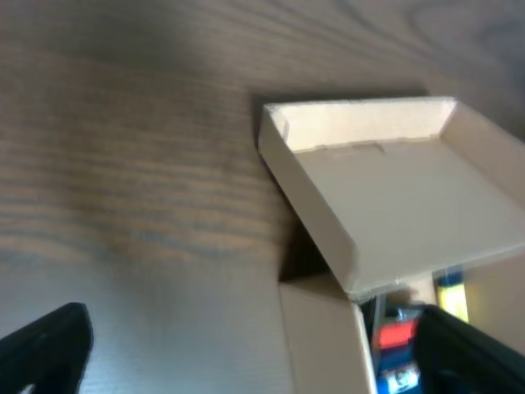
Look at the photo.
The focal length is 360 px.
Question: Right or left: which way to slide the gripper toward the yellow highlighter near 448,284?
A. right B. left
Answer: A.

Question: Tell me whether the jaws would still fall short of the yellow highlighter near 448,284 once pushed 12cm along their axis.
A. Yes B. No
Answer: A.

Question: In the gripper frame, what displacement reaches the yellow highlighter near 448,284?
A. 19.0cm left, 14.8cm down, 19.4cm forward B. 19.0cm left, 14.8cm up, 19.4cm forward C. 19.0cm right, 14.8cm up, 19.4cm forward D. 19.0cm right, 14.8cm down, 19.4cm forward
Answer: D.

